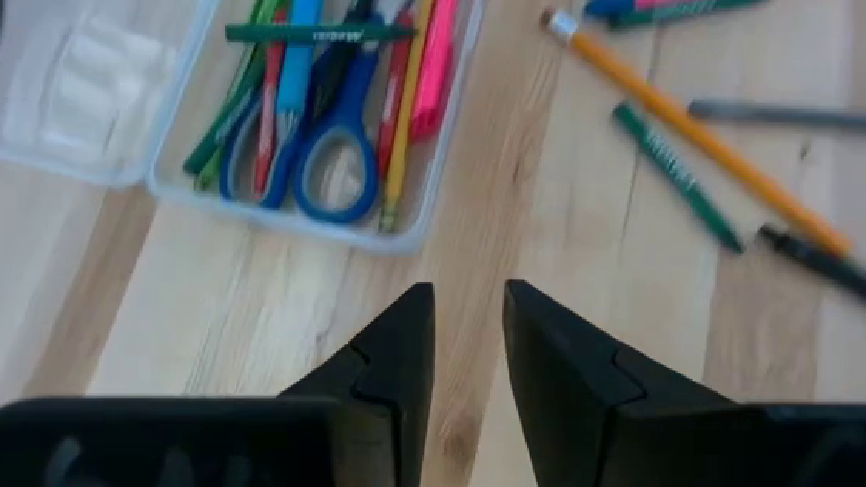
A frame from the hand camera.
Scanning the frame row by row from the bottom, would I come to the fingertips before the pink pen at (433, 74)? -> Yes.
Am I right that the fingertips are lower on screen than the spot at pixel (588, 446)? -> No.
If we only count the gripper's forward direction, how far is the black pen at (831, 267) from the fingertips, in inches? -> The black pen at (831, 267) is 4.0 in ahead.
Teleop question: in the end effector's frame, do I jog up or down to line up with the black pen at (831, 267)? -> Go down.
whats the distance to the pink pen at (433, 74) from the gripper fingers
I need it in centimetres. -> 15.8 cm, roughly.
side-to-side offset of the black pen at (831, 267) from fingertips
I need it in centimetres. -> Roughly 16.9 cm to the right.
